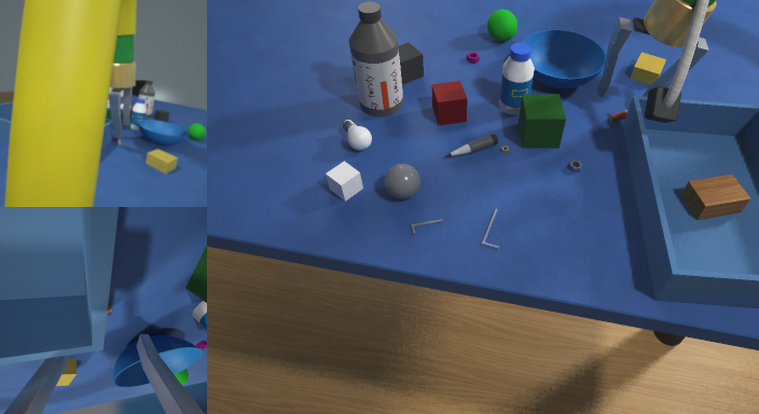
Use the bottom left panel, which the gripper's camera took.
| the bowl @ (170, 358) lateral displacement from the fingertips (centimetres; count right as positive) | 13.3 |
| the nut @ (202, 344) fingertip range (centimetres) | 26.4 |
